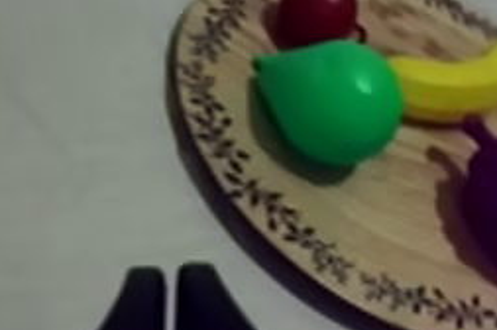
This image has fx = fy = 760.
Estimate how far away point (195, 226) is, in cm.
36.9
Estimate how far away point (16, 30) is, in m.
0.43
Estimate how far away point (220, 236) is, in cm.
36.9
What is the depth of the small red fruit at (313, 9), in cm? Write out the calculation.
Real size ~ 5.0 cm
Endpoints: (277, 9), (356, 9)
Size in pixels = 356 - 277 = 79 px
Depth = focal length * real size / size in pixels = 760 * 5.0 / 79 = 48.1 cm
